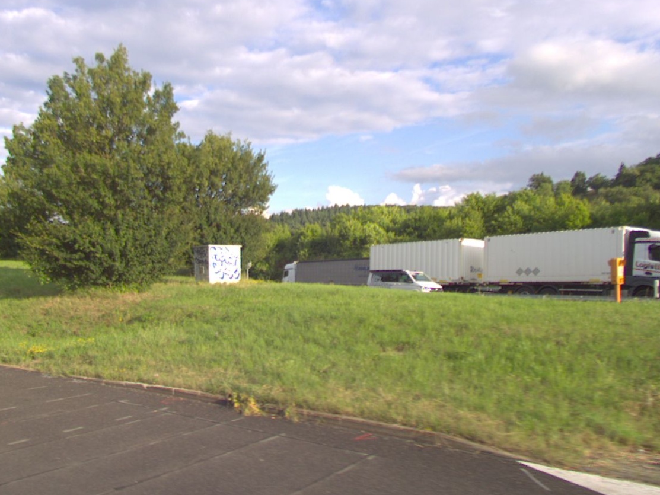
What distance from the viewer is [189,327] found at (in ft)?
42.3

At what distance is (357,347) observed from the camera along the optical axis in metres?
9.47

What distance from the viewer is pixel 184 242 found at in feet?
59.9

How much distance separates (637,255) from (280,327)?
2458 cm

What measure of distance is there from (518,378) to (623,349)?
81.8 inches

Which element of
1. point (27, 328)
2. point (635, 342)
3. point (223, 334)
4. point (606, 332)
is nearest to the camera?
point (635, 342)

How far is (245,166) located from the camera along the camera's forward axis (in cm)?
2907

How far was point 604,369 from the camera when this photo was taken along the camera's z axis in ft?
25.6

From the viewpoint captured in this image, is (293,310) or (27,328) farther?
(27,328)

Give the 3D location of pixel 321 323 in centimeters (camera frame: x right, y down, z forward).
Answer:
(-20, 149, 1188)

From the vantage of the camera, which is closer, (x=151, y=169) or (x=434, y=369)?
(x=434, y=369)

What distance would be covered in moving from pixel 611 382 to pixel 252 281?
49.3 feet

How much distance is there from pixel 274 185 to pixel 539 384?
23.7 m

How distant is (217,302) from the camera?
657 inches

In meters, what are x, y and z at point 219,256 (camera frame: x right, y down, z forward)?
(-4.22, 0.32, 22.25)

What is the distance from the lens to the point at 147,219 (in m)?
17.5

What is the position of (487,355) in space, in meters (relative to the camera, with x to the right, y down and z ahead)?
(2.15, 1.47, 8.57)

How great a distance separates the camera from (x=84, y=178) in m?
16.3

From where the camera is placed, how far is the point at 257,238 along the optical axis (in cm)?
2917

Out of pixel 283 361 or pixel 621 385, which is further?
pixel 283 361

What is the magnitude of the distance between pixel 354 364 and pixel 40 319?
475 inches

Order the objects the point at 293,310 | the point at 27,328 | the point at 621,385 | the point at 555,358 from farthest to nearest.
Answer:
the point at 27,328, the point at 293,310, the point at 555,358, the point at 621,385

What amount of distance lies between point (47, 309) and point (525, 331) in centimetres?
1388
